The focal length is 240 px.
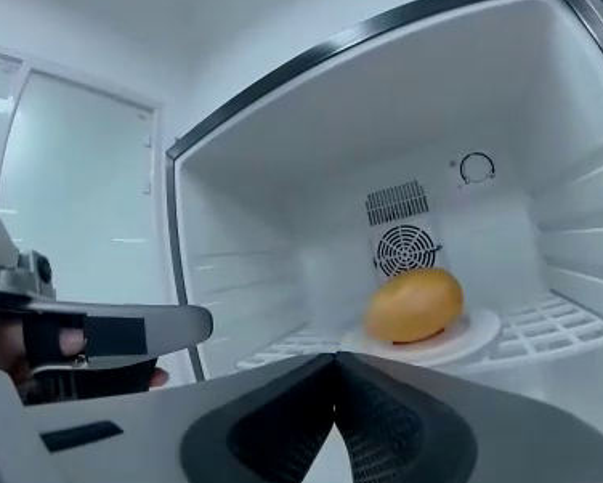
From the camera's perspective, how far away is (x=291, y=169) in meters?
0.319

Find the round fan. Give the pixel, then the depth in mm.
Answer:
(404, 249), 318 mm

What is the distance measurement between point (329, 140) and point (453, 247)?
0.212 metres

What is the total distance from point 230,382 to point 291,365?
0.086 feet

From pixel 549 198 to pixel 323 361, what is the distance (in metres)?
0.264

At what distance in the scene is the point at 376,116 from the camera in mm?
214

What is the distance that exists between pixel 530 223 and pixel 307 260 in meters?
0.338

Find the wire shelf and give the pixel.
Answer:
(568, 321)

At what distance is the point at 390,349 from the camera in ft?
0.654

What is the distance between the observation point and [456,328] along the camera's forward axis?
0.627 ft

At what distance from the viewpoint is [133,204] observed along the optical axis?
2.187ft

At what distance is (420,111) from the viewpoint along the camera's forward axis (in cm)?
20.6

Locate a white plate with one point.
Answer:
(480, 337)

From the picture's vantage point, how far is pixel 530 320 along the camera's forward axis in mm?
163

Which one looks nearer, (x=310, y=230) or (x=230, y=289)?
(x=230, y=289)

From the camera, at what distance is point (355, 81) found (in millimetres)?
168

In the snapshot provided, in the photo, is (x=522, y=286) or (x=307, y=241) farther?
(x=307, y=241)

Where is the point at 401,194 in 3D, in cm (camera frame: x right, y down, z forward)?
(14.3, -6.7, 32.4)

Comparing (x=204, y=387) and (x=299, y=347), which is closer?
(x=204, y=387)

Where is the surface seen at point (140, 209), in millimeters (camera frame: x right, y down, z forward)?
(-487, -93, 677)
